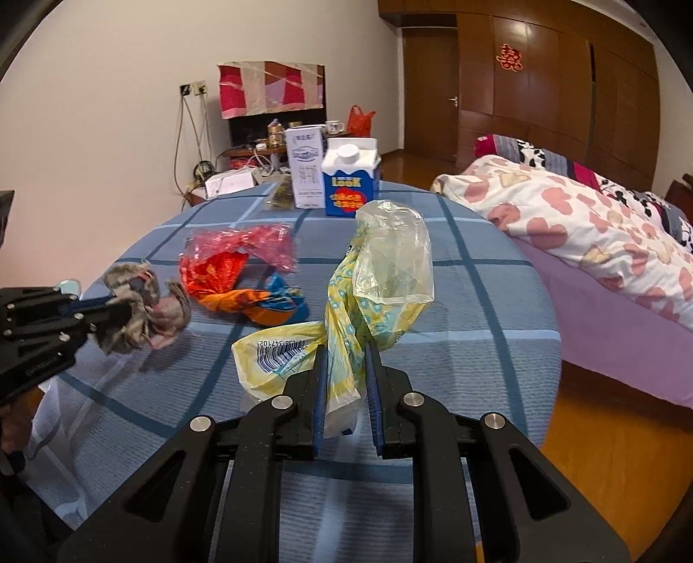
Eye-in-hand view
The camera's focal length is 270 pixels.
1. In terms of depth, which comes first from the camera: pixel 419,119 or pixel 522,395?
pixel 522,395
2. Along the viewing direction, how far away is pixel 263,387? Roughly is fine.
approx. 0.1 meters
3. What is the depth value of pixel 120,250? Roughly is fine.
approx. 1.1 meters
